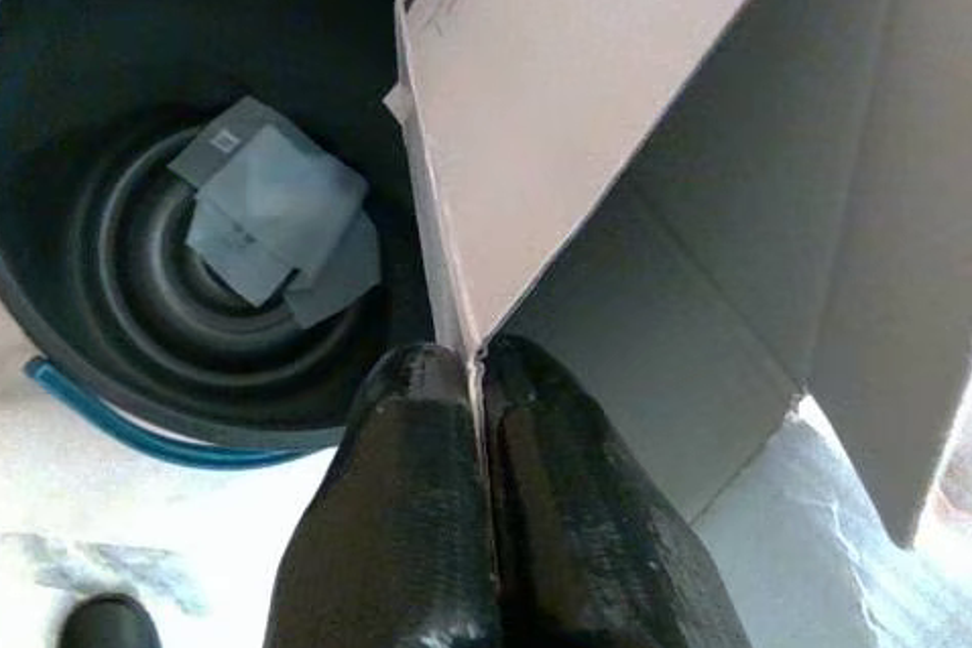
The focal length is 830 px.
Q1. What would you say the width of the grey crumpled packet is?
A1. 17.3 cm

